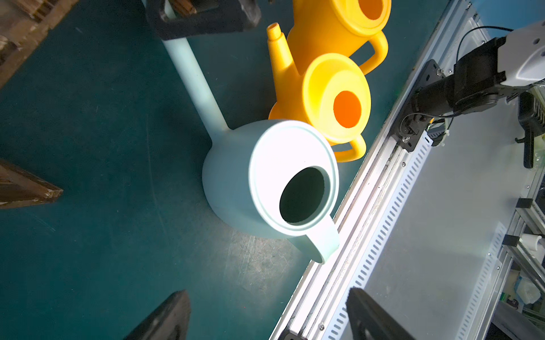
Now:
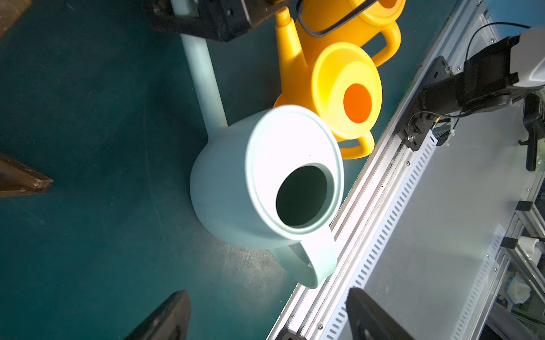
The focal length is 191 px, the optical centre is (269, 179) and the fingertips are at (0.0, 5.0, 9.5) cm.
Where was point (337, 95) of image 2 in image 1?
[327, 102]
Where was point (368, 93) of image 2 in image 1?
[357, 99]
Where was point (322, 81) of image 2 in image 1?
[313, 89]
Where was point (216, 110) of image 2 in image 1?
[216, 118]
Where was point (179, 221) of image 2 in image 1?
[181, 226]
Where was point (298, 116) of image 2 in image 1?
[295, 129]
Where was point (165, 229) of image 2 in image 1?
[167, 234]
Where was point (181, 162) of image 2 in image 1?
[183, 168]
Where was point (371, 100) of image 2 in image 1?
[360, 106]
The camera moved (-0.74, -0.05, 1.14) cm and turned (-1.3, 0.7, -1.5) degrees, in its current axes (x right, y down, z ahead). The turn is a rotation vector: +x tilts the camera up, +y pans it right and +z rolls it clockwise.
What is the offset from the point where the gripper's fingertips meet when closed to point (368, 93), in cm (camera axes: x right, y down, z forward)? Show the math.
In image 1: (357, 99)
Lens distortion: small
Without the rotation = (357, 99) rotated by (1.3, -0.7, 1.5) degrees = (357, 97)
Parallax in x = 357 − 368 = -11 px
Pixels from centre = 357 − 269 = 88 px
Depth = (focal length × move right − pixels from centre × move ahead) / parallax = (191 × (-0.74) − 88 × 1.14) / (-11) = (-141.34 − 100.32) / (-11) = -241.66 / (-11) = 22.0 cm
Right of the camera ≈ 11.4 cm
Down from the camera ≈ -9.3 cm
Offset = (right, down, depth) − fingertips = (11.4, -9.3, 22.0) − (0.0, 5.0, 9.5) = (11.4, -14.3, 12.5) cm
Is that point where the fingertips would close? no
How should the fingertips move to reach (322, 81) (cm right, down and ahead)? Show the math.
In image 1: (313, 89)
Lens distortion: small
Without the rotation = (313, 89) rotated by (1.3, -0.7, 1.5) degrees = (313, 85)
Parallax in x = 313 − 322 = -9 px, too small to triangulate
Estimated depth ≈ 18.9 cm
Right of the camera ≈ 5.3 cm
Down from the camera ≈ -9.1 cm
Offset = (right, down, depth) − fingertips = (5.3, -9.1, 18.9) − (0.0, 5.0, 9.5) = (5.3, -14.1, 9.4) cm
Is that point where the fingertips would close? no
